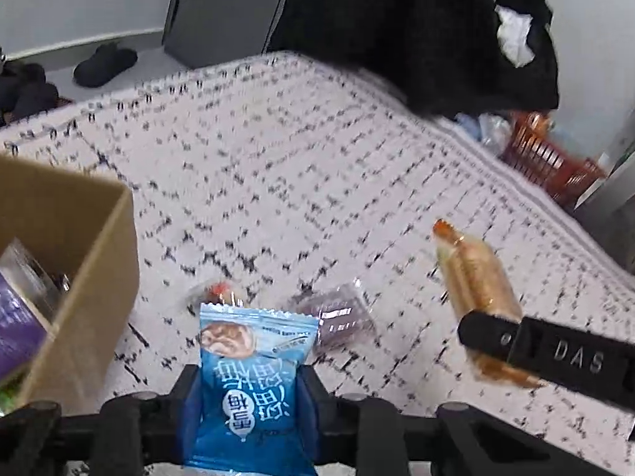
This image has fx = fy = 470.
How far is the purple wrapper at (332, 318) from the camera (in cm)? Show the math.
Actual span ≈ 3.9 cm
Endpoints: (322, 290), (342, 345)
Span in the image = √((342 - 322)² + (345 - 290)²) = 59 px
Depth = focal length · actual span / span in the image = 470 · 3.9 / 59 = 31.1 cm
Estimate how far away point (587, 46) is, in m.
0.699
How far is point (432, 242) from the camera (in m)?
0.406
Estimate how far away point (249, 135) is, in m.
0.449
